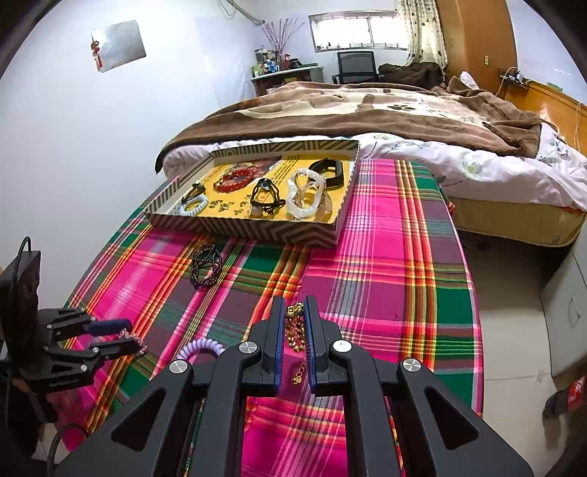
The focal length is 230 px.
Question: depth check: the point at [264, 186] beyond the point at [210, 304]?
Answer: yes

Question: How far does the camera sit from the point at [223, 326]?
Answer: 19.2 cm

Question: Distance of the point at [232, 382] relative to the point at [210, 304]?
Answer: 17.0 cm

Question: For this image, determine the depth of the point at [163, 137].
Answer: 134.1 cm

